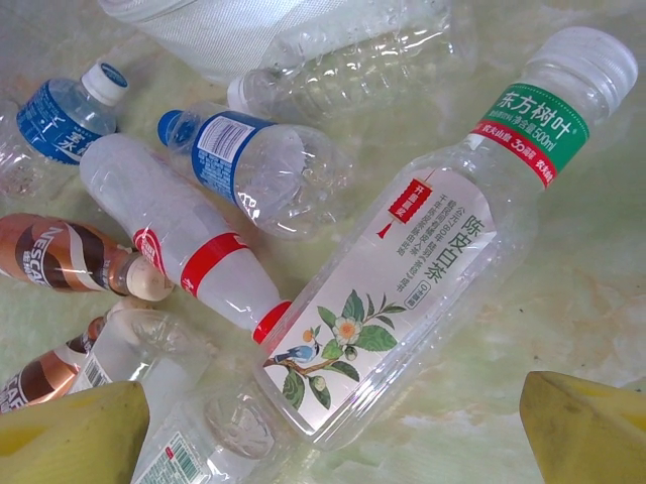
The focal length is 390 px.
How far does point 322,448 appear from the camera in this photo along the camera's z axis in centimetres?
16.9

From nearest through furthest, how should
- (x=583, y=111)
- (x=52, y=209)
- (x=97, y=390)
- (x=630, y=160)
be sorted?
(x=97, y=390)
(x=583, y=111)
(x=630, y=160)
(x=52, y=209)

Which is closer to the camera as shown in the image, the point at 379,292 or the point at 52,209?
the point at 379,292

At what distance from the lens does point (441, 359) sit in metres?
0.202

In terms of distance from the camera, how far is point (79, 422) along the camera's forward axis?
0.233ft

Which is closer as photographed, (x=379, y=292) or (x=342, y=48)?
(x=379, y=292)

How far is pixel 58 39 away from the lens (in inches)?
18.20

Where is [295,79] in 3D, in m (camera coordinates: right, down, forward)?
(-0.021, -0.111, 0.267)

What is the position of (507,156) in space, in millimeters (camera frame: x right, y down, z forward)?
(72, -34, 156)

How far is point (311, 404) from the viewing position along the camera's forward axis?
16.4 cm

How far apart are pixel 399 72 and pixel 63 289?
291mm

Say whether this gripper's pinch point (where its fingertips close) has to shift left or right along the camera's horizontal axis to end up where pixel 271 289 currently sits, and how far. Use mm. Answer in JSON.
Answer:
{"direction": "left", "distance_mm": 34}

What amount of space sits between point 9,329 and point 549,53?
0.501 meters

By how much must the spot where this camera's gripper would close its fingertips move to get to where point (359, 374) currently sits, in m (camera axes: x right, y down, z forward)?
(0.012, 0.017, 0.065)

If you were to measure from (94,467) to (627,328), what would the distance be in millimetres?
200

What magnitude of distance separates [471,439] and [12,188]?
415mm

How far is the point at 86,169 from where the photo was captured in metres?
0.279

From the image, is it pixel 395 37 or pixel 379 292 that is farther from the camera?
pixel 395 37

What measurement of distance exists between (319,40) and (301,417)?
221 millimetres

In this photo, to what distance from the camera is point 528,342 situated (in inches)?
7.30

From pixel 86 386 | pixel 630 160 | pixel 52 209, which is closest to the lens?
pixel 630 160

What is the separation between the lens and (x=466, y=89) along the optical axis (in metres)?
0.222

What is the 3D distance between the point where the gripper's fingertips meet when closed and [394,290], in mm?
74

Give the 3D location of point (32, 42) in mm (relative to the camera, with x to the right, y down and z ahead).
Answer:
(-370, -252, 491)

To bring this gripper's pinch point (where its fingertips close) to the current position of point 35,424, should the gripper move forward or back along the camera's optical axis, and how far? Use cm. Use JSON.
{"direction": "back", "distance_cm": 2.2}

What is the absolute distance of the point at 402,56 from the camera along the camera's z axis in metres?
0.241

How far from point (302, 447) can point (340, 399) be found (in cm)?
8.9
